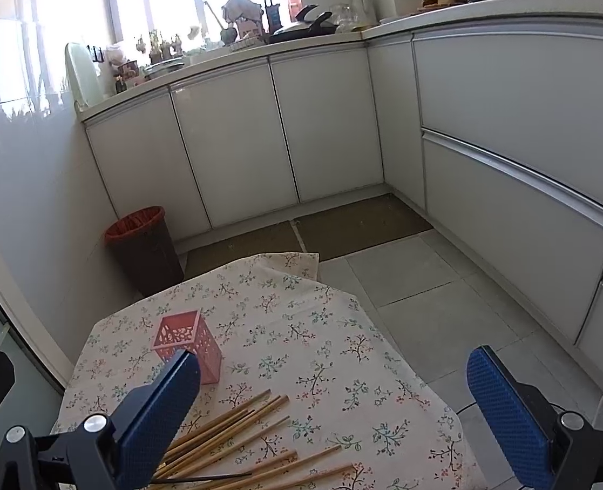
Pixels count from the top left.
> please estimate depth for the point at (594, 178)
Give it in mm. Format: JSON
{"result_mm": 397}
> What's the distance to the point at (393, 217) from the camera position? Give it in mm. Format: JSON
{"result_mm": 1334}
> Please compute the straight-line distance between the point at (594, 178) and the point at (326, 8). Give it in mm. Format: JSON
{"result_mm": 1510}
